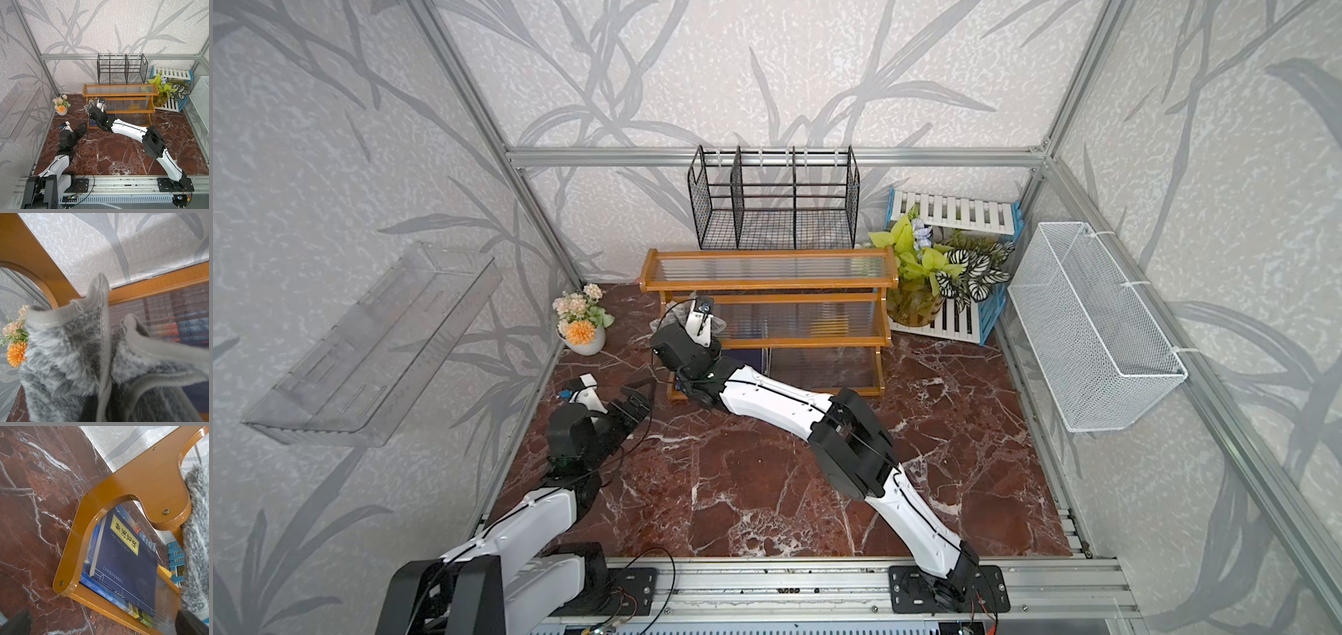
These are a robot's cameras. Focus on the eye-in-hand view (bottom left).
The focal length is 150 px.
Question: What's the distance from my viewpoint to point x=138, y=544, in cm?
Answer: ~32.0 centimetres.

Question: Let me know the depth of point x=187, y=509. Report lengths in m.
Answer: ~0.132 metres.

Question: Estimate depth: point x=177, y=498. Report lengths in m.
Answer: ~0.141 metres.

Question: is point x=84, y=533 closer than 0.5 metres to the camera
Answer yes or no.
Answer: Yes.

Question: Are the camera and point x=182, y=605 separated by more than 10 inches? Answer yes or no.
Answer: No.

